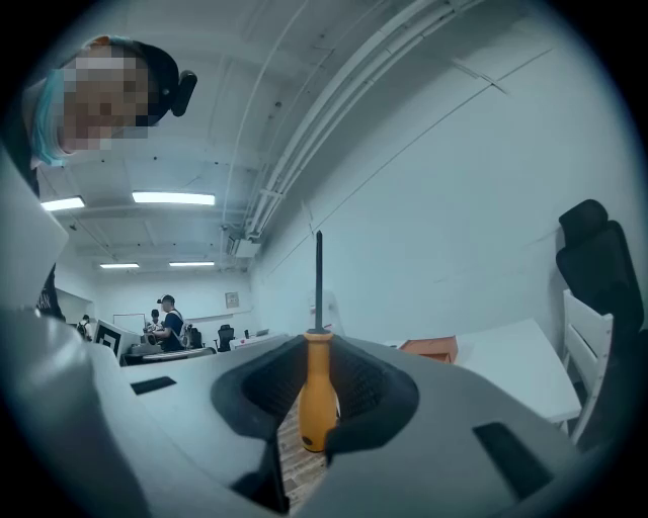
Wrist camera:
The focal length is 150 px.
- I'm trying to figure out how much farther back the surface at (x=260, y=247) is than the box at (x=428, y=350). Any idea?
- Roughly 365 cm
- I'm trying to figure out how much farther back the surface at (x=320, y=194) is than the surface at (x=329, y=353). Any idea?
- Roughly 192 cm
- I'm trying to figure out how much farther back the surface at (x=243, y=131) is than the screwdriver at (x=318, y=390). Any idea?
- Roughly 169 cm
